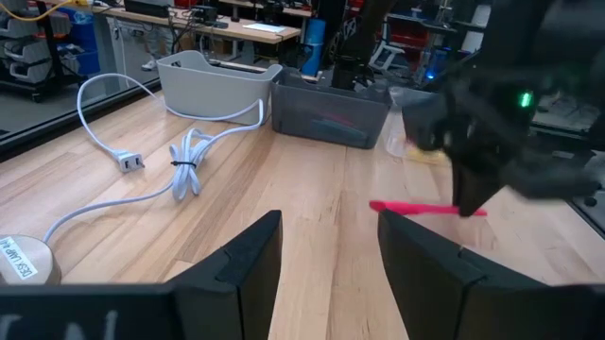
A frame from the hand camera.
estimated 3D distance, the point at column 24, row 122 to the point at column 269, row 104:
256 centimeters
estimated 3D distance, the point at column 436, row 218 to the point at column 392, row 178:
9 centimeters
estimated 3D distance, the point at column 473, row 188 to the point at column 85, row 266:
36 centimeters
